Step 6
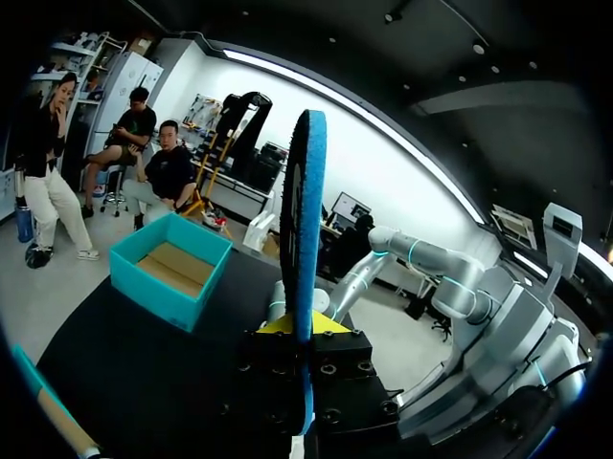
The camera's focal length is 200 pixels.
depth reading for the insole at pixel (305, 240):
7 cm
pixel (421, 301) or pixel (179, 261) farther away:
Pixel (421, 301)
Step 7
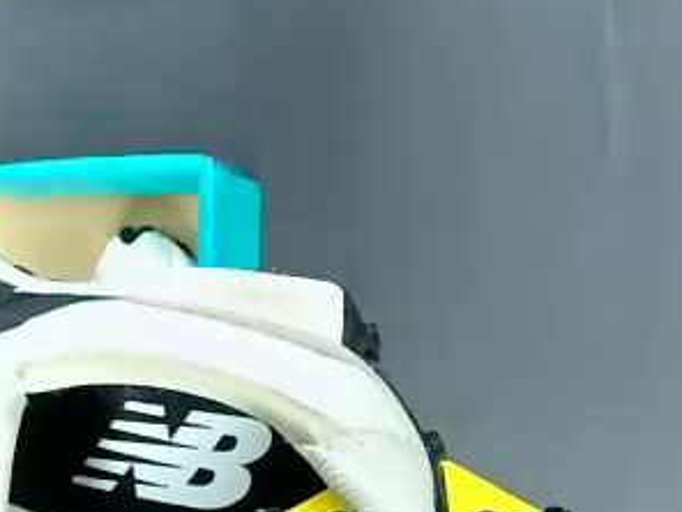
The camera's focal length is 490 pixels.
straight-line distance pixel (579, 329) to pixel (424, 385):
14 cm
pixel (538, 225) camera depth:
37 cm
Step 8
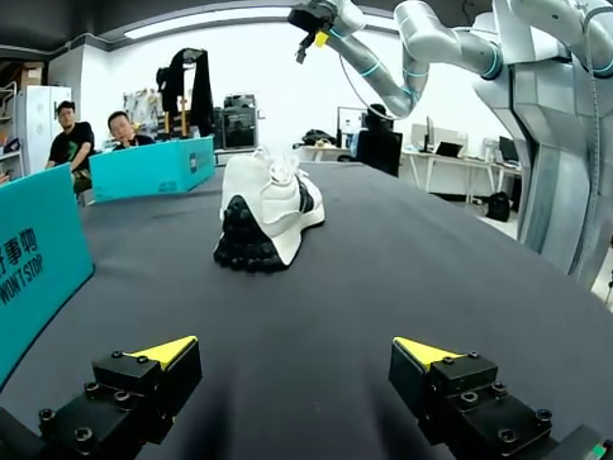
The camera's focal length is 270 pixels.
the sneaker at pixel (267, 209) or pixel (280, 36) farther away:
Pixel (280, 36)
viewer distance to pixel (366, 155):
244 cm
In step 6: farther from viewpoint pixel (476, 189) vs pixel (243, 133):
Pixel (476, 189)
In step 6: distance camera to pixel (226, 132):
200 cm
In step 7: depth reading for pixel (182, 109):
36 cm
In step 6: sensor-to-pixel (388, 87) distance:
228 cm
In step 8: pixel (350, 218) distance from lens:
45 cm
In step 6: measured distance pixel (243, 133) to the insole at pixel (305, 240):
238 cm
